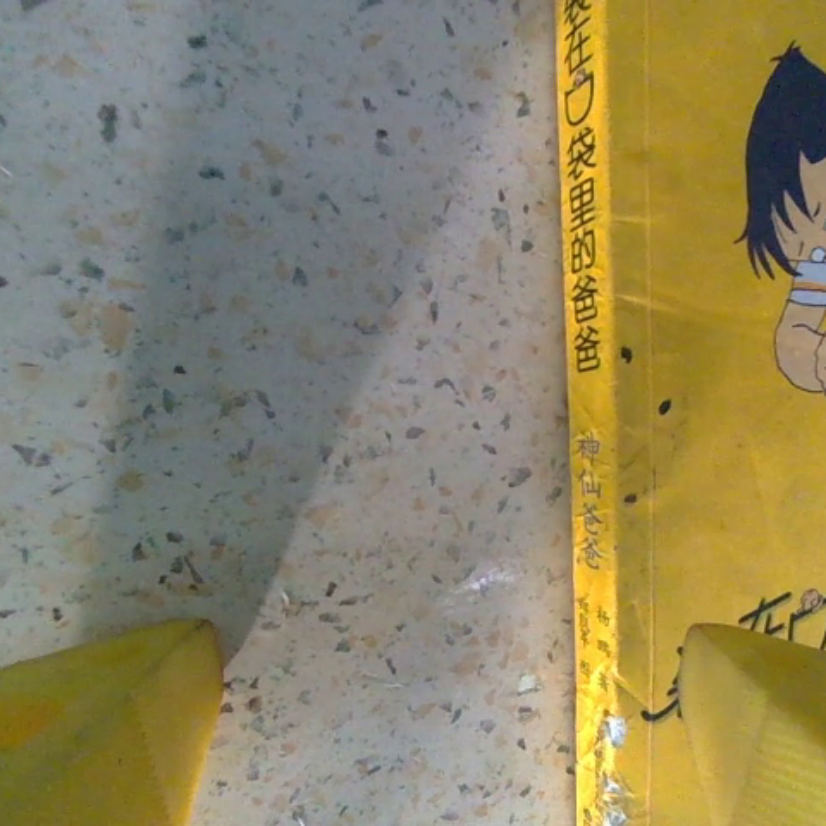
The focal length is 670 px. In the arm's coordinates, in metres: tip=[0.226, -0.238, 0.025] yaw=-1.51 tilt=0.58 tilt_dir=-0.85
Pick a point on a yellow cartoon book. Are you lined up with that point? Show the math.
Yellow cartoon book: at (773, 167)
Where the gripper would land: (405, 617)
Error right in the picture ≈ 0.060 m
Error up in the picture ≈ 0.071 m
Picture right, in the arm's axes = (cos(yaw), sin(yaw)) = (cos(-1.51), sin(-1.51)) = (0.061, -0.998)
Picture up, in the arm's axes = (-sin(yaw), cos(yaw)) = (0.998, 0.061)
Move = error right · picture right + error up · picture up = 0.060 · (0.061, -0.998) + 0.071 · (0.998, 0.061) = (0.075, -0.056) m
Target = tip + move = (0.226, -0.238) + (0.075, -0.056) = (0.301, -0.294) m
Distance to move = √(0.075² + (-0.056)²) = 0.094 m
Lined up (within 0.02 m)? 0.094 ≥ 0.02, so no
